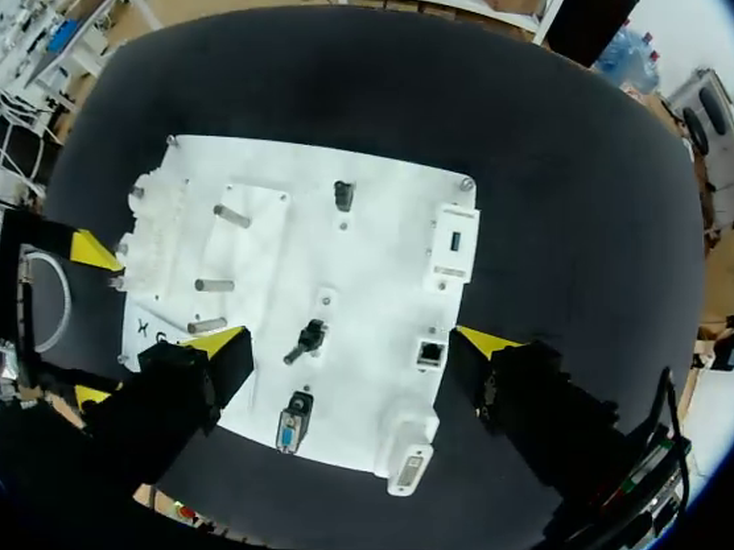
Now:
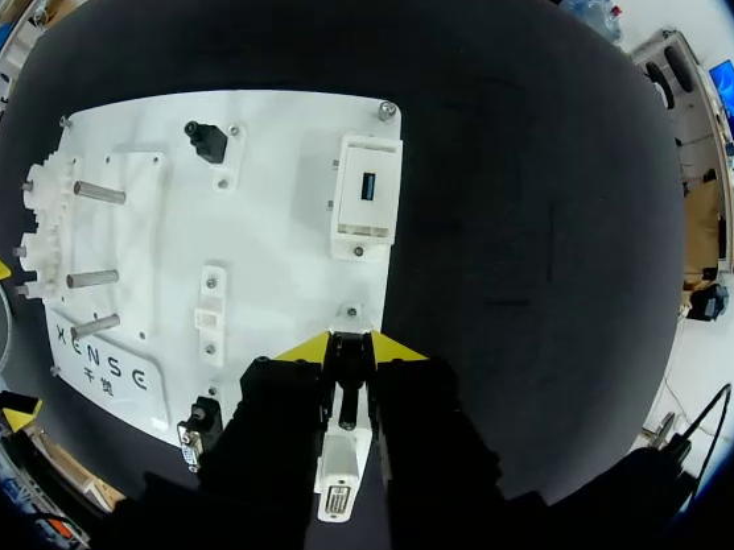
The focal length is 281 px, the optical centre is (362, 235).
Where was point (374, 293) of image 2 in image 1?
[449, 318]
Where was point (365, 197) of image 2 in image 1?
[452, 248]
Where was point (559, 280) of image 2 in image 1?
[584, 317]
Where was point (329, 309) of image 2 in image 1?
[416, 327]
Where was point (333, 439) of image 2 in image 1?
[408, 425]
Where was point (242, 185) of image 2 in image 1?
[357, 228]
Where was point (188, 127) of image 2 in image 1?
[336, 184]
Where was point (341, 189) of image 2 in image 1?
[437, 241]
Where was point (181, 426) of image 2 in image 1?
[285, 412]
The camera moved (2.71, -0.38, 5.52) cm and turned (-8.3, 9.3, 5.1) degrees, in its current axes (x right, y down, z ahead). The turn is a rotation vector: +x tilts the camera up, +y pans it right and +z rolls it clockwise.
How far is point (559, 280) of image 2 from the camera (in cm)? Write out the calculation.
Match in image 1: (584, 317)
Lens distortion: too large to triangulate
Estimated depth ≈ 15.6 cm
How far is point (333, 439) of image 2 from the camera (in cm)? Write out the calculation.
Match in image 1: (408, 425)
Lens distortion: too large to triangulate
Estimated depth ≈ 10.7 cm
